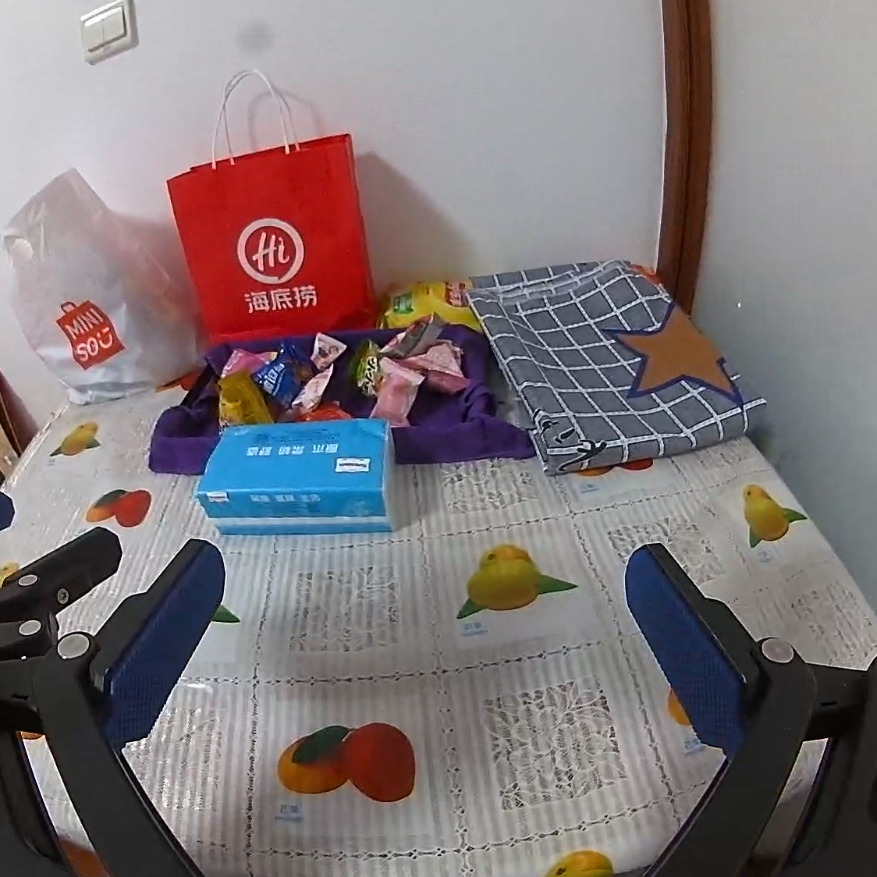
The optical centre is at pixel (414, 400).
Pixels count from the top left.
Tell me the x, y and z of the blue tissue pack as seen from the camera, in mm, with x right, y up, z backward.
(-112, -52, -356)
